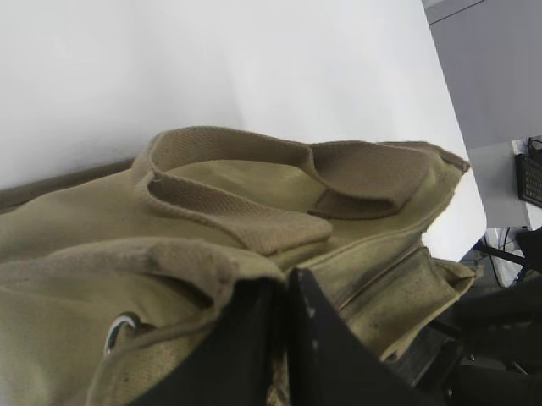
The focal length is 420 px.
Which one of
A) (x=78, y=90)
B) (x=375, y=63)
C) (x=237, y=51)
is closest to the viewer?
(x=78, y=90)

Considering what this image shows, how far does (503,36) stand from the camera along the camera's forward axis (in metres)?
0.723

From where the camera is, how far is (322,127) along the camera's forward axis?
0.365 m

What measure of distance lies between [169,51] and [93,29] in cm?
4.7

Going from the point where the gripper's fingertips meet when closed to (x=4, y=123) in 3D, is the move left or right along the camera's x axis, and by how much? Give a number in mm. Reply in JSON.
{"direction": "left", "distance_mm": 129}

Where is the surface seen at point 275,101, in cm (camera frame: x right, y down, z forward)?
(0.4, -6.9, 32.9)

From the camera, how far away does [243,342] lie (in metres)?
0.079

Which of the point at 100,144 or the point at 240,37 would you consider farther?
the point at 240,37

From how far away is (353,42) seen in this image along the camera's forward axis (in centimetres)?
41.9

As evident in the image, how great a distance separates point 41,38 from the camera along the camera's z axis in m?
0.216

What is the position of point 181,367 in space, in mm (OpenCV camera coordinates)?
(-15, 30, 71)

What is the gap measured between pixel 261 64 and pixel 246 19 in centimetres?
3.5

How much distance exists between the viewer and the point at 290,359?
4.05 inches

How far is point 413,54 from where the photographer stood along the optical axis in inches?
19.82

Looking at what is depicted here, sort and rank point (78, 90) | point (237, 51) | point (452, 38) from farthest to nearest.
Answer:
point (452, 38), point (237, 51), point (78, 90)

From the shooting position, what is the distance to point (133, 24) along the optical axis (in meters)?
0.253

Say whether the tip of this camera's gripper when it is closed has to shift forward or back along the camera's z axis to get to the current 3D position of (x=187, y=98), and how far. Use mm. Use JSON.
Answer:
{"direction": "forward", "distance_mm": 151}

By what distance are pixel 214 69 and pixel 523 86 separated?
2.212 feet

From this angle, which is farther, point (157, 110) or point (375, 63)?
point (375, 63)

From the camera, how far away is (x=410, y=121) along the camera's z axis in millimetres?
473

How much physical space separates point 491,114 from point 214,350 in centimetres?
86.5

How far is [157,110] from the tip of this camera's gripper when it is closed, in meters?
0.174

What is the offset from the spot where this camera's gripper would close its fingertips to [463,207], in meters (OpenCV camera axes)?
(0.249, -0.011, 0.430)

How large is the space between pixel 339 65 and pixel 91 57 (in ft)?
0.775

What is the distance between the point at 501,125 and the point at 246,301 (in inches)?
33.60

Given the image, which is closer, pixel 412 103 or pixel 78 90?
pixel 78 90

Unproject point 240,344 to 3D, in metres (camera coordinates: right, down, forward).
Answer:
(-0.006, 0.029, 0.079)
